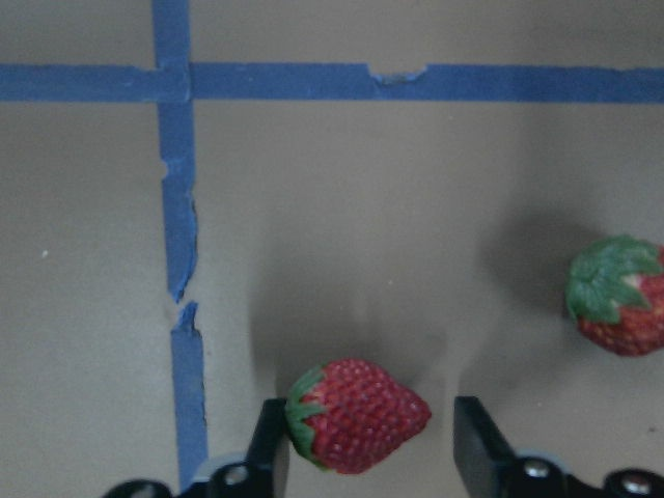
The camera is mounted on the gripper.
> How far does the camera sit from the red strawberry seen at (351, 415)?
Somewhere near 12.4 centimetres.
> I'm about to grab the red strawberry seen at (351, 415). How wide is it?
3.2 centimetres or so.
